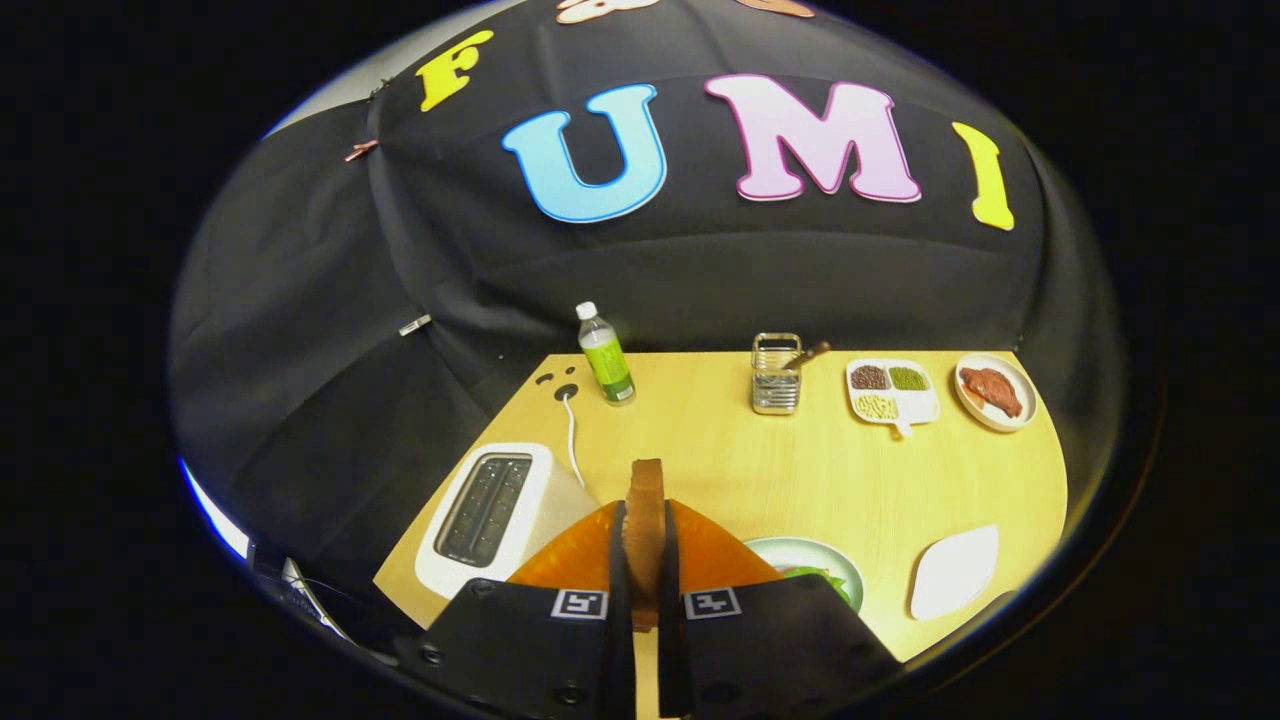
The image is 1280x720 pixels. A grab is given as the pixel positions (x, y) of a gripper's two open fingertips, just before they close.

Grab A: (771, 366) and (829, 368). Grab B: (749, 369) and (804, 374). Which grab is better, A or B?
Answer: B

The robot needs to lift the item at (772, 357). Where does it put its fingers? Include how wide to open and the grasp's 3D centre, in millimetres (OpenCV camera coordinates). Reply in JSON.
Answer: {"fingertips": [[749, 370], [804, 371]], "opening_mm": 90, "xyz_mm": [200, -5, 487]}

